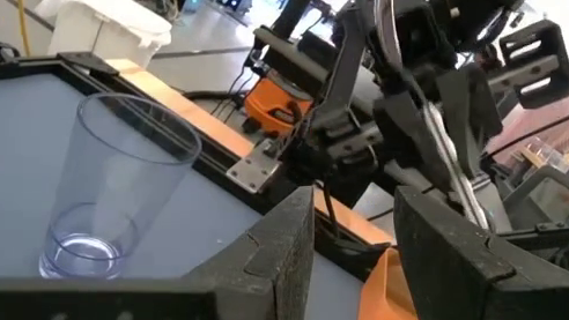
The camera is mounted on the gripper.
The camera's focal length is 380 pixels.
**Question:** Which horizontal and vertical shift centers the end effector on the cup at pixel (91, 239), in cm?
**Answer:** Left by 17.9 cm and down by 10.3 cm

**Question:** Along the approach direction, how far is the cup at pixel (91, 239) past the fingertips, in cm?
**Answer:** 13.4 cm

